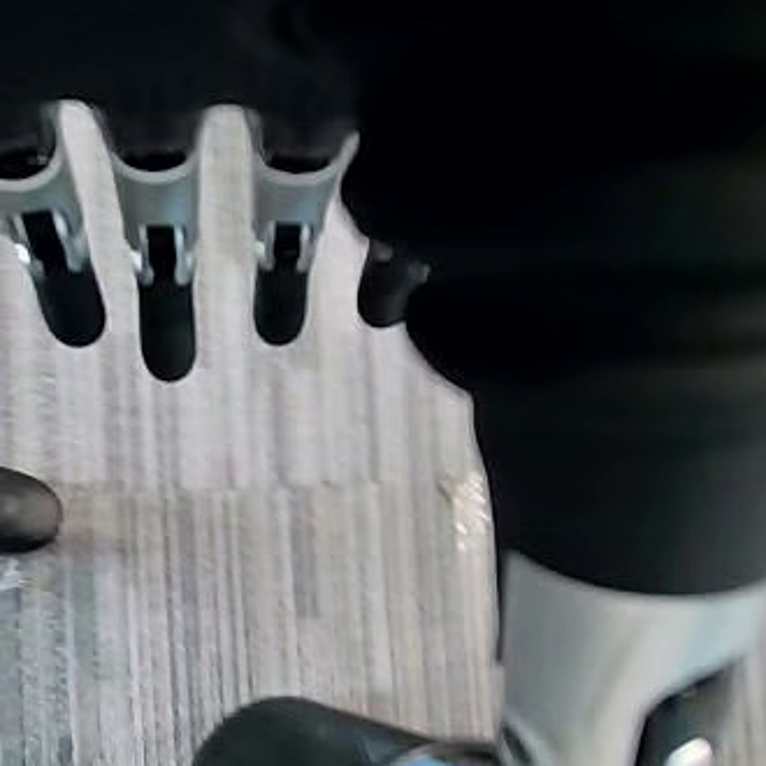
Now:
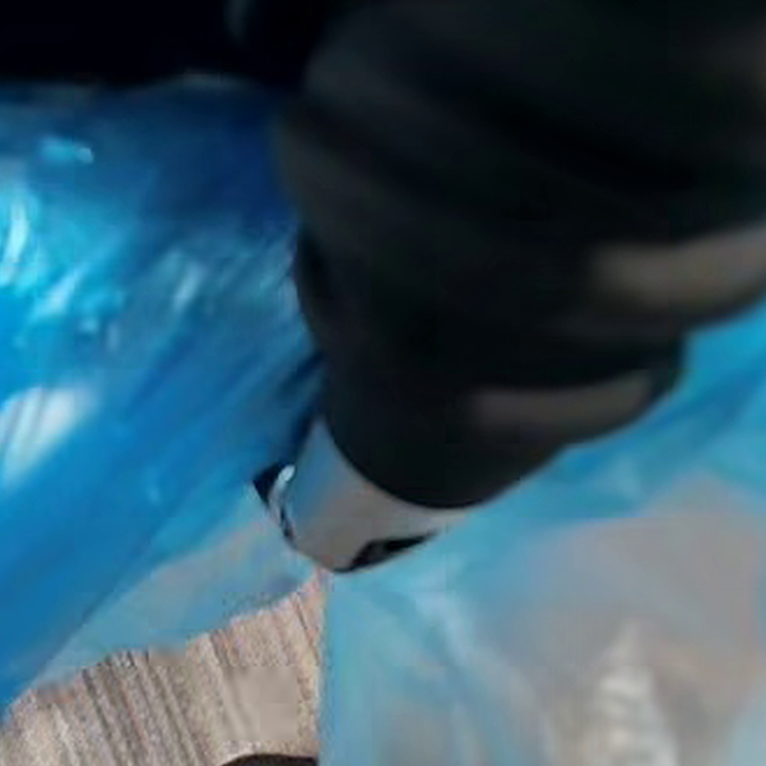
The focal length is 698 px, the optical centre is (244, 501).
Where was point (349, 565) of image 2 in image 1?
on the gripper
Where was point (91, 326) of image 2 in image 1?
out of view
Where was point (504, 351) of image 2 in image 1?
on the gripper
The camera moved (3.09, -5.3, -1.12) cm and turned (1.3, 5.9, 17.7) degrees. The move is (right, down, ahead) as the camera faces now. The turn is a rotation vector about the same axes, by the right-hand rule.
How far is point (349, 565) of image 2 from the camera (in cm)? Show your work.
Same point in image 1: it moves with the camera, so can't triangulate
Depth ≈ 10.4 cm
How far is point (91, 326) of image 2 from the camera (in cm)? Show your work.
Same point in image 1: out of view, so can't triangulate
Depth ≈ 7.4 cm
